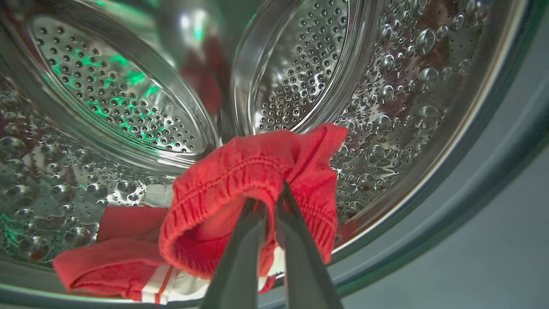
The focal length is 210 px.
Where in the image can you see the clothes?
[240, 180]

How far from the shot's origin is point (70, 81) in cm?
27.0

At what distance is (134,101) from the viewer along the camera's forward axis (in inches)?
12.02
